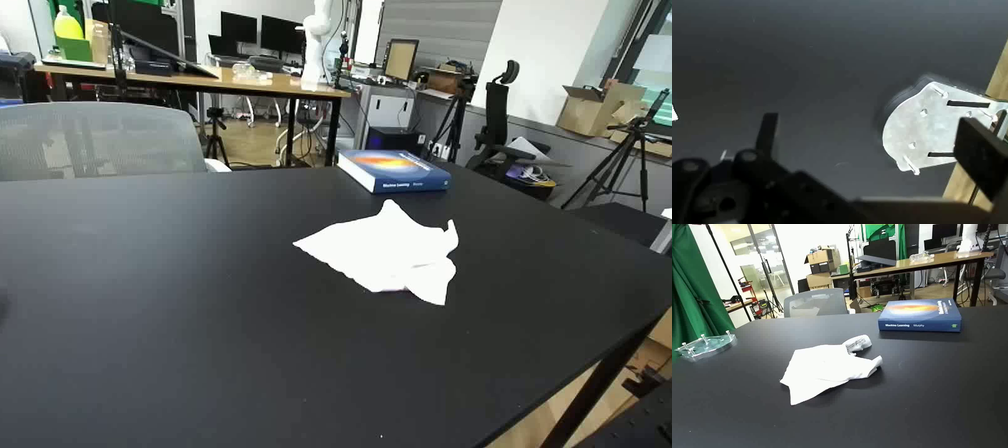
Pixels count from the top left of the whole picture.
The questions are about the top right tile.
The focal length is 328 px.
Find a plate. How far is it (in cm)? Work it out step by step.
Location: (917, 124)
Endpoints: (882, 144), (985, 97)
Apparent span = √((985 − 882)² + (144 − 97)²) = 113 px
True span ≈ 21.2 cm
Depth = focal length × true span / apparent span = 328 × 21.2 / 113 = 61.5 cm
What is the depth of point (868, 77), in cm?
56.0
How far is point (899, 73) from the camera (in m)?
0.572
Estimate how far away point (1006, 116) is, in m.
0.642
